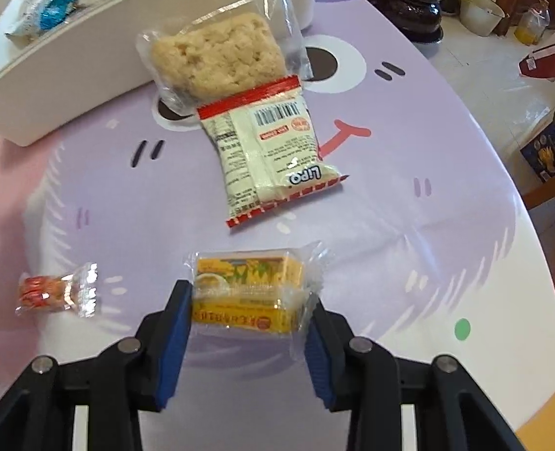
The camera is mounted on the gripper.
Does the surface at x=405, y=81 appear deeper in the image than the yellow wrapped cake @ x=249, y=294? yes
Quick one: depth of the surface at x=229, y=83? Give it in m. about 0.168m
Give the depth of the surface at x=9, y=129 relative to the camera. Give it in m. about 0.163m
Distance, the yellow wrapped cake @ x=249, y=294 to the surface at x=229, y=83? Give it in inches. about 5.2in
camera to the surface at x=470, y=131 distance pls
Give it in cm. about 17.5cm
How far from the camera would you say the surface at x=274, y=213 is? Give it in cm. about 16.5cm
